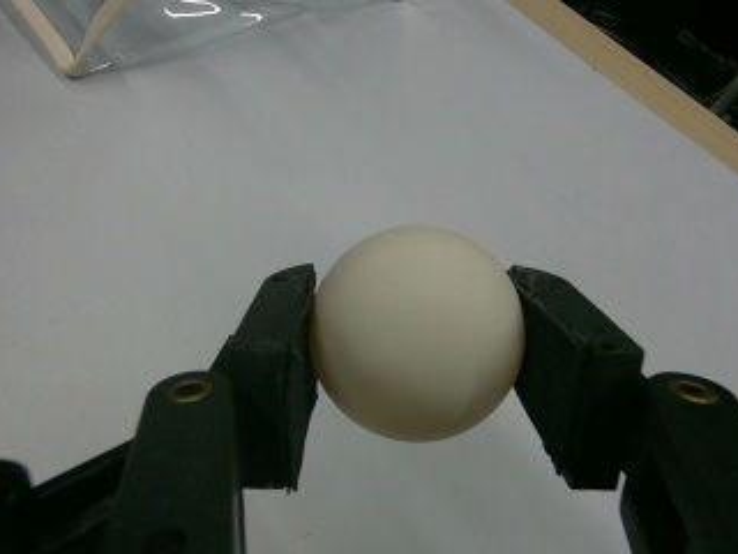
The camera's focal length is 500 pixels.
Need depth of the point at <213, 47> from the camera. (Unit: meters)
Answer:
approximately 0.31 m
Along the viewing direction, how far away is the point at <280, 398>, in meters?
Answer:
approximately 0.07 m
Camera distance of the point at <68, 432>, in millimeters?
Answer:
approximately 179 mm
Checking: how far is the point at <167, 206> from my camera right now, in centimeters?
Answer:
approximately 24 cm
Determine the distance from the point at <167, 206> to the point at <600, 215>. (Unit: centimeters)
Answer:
approximately 24 cm
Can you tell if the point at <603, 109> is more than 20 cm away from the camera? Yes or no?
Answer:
yes
